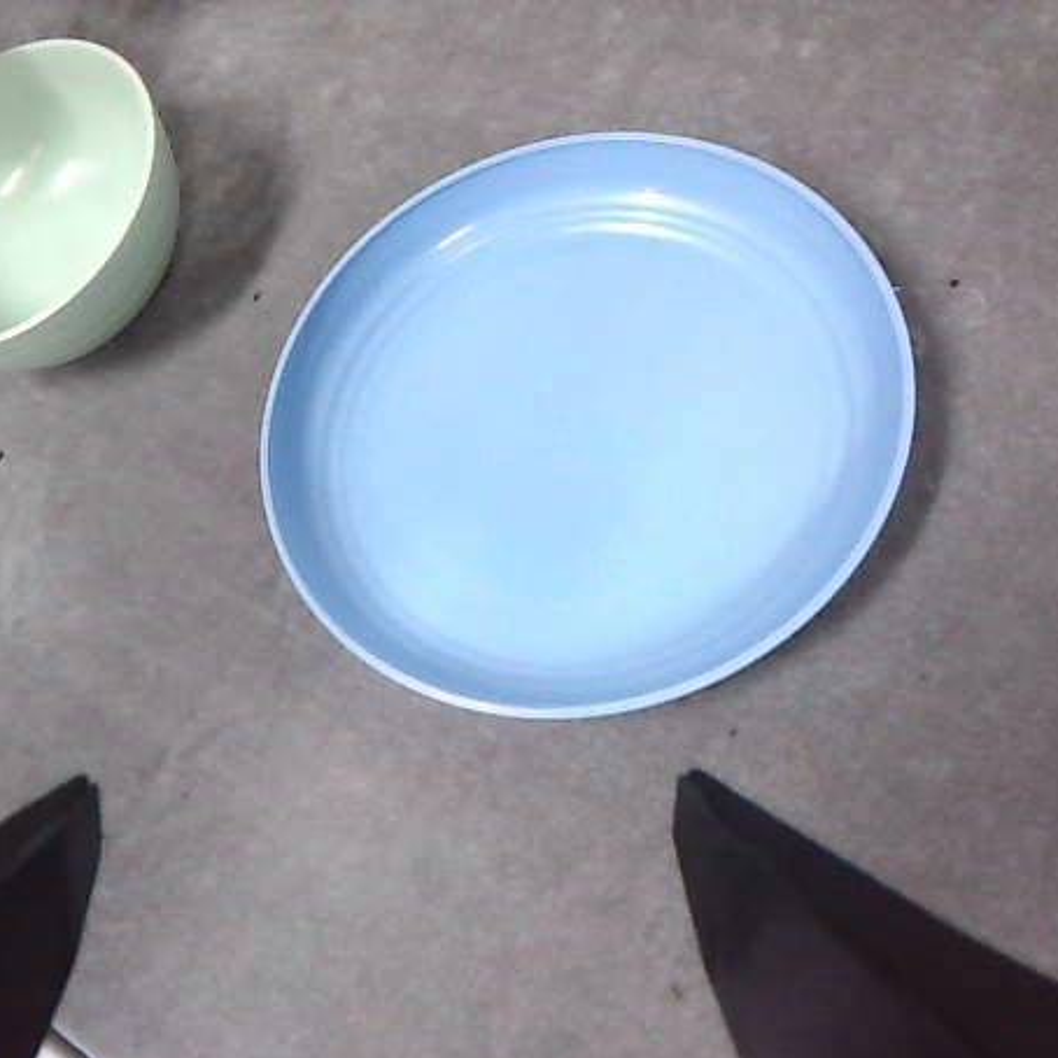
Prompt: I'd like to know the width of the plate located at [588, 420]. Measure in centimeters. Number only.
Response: 19.8

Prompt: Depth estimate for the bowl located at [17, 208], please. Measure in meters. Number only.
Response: 0.454

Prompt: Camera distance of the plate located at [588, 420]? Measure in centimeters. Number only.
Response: 34.6

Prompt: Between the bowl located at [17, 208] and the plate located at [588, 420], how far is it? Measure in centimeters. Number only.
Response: 27.1

